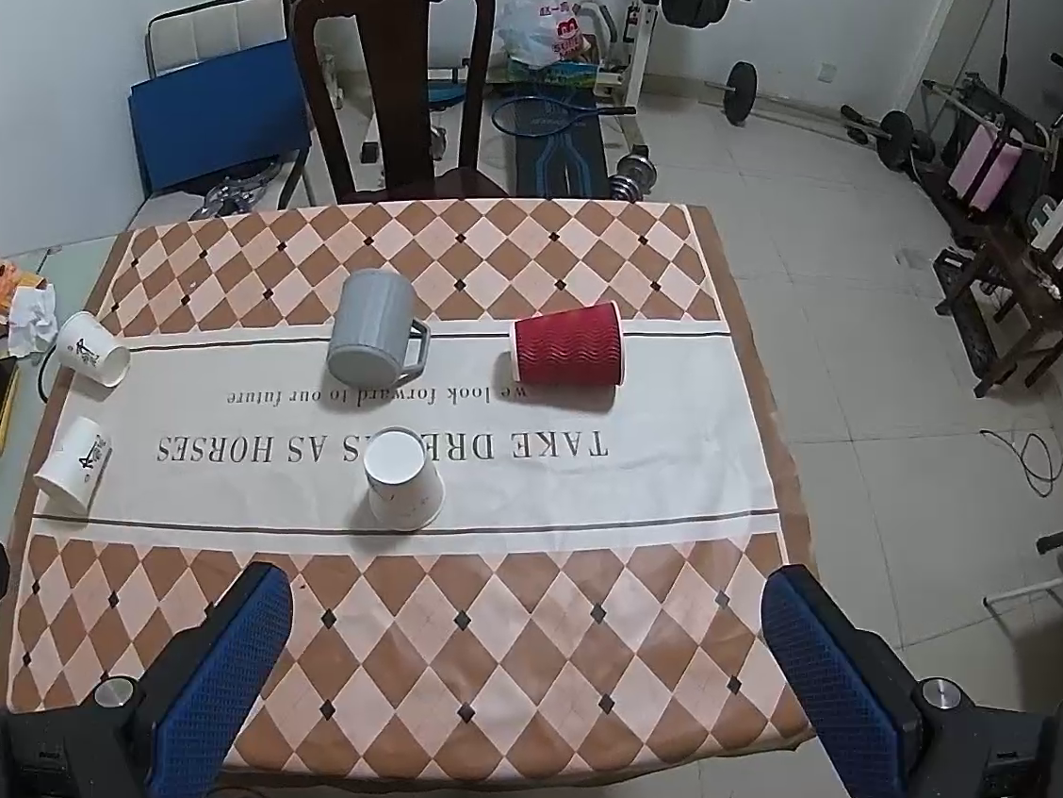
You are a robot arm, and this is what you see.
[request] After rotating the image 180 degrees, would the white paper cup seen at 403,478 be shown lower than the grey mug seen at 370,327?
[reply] no
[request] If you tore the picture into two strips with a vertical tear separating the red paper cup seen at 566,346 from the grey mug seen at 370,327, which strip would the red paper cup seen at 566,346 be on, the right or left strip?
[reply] right
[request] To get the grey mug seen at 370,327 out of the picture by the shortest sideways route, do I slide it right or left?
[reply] left
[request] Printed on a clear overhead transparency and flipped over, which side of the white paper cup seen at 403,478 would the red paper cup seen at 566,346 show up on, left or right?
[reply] left
